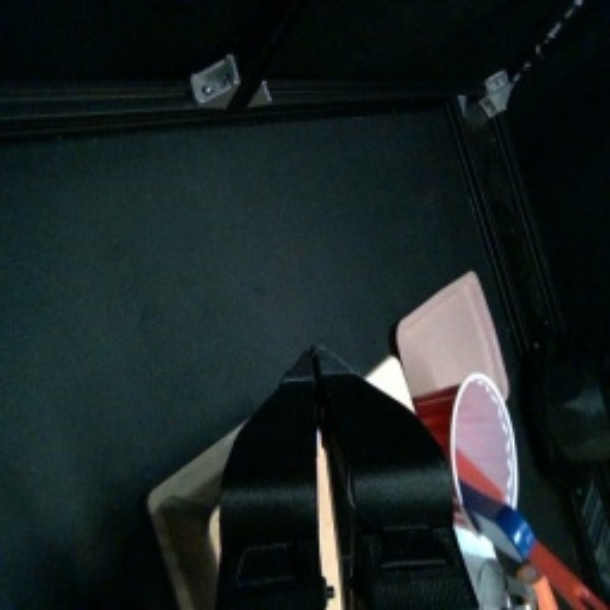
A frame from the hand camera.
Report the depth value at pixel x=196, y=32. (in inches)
~11 in.
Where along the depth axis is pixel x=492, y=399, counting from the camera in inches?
~13 in.
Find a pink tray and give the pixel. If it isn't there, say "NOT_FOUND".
x=453, y=334
